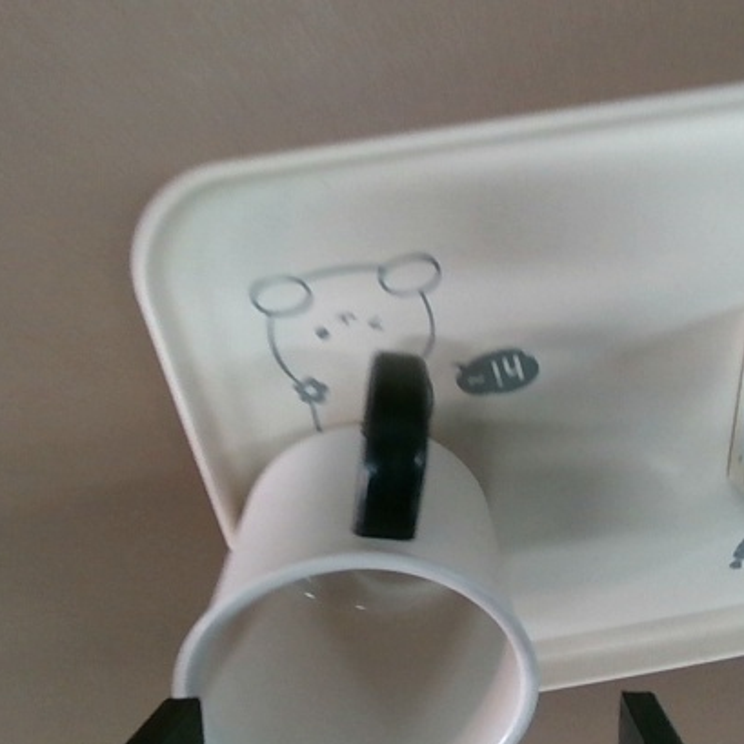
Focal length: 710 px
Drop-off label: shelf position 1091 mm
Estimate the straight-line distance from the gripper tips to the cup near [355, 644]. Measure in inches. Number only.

3.5

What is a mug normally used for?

Drinking beverages

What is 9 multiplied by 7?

63

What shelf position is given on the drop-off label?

1091 mm

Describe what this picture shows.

A white mug with a dark handle lies on its side on a pale tray decorated with a simple cartoon bear, on a brownish surface.

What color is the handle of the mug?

Black

